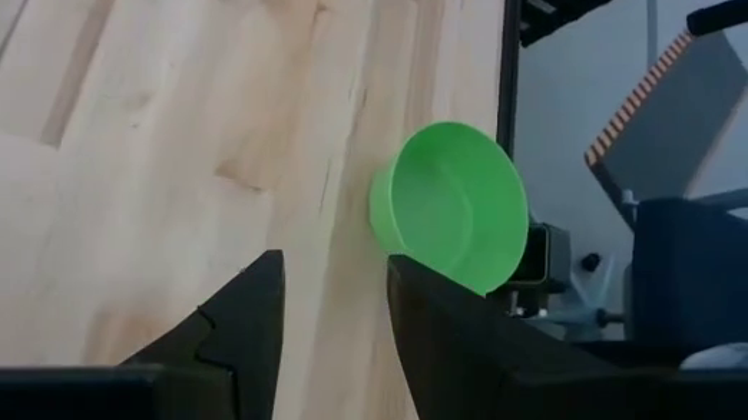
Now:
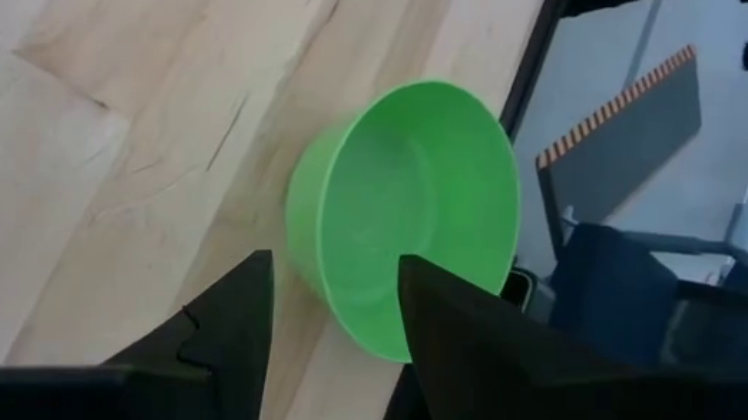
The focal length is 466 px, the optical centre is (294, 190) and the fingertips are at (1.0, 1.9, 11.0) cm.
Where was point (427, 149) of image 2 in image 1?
[453, 170]
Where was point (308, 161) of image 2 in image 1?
[376, 191]
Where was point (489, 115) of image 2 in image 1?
[486, 138]
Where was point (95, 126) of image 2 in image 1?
[256, 202]
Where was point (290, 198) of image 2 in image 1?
[372, 217]
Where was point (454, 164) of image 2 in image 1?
[472, 173]
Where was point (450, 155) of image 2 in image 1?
[467, 168]
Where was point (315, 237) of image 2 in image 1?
[399, 241]
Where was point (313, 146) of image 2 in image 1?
[376, 183]
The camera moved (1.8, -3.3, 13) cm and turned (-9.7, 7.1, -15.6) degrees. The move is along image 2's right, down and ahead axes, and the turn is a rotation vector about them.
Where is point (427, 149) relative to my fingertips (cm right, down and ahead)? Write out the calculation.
In image 1: (453, 170)
Lens distortion: small
Corrected for the turn = (453, 170) rotated by (9.7, -7.1, 15.6) degrees = (403, 128)
Parallax in x = 403 - 427 = -24 px
Pixels from centre = 403 - 294 = 109 px
Depth = (focal length * move right - pixels from centre * move ahead) / parallax = (466 * 1.8 - 109 * 13) / (-24) = (838.8 - 1417) / (-24) = -578.2 / (-24) = 24.1 cm
Right of the camera = (x - centre x) * depth / focal length = (427 - 294) * 24.1 / 466 = 6.9 cm
Down from the camera = (y - centre y) * depth / focal length = (149 - 190) * 24.1 / 466 = -2.1 cm
From the fingertips = (right, down, depth) - fingertips = (6.9, -2.1, 24.1) - (1.0, 1.9, 11.0) = (5.9, -4.0, 13.1) cm
Between the fingers? no
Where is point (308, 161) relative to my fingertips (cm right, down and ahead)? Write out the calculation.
In image 1: (376, 191)
Lens distortion: small
Corrected for the turn = (376, 191) rotated by (9.7, -7.1, 15.6) degrees = (326, 127)
Parallax in y = 127 - 161 = -34 px
Pixels from centre = 127 - 190 = -63 px
Depth = (focal length * move down - pixels from centre * move ahead) / parallax = (466 * (-3.3) - (-63) * 13) / (-34) = (-1537.8 - (-819)) / (-34) = -718.8 / (-34) = 21.1 cm
Right of the camera = (x - centre x) * depth / focal length = (308 - 294) * 21.1 / 466 = 0.6 cm
Down from the camera = (y - centre y) * depth / focal length = (161 - 190) * 21.1 / 466 = -1.3 cm
From the fingertips = (right, down, depth) - fingertips = (0.6, -1.3, 21.1) - (1.0, 1.9, 11.0) = (-0.4, -3.2, 10.1) cm
Between the fingers? no
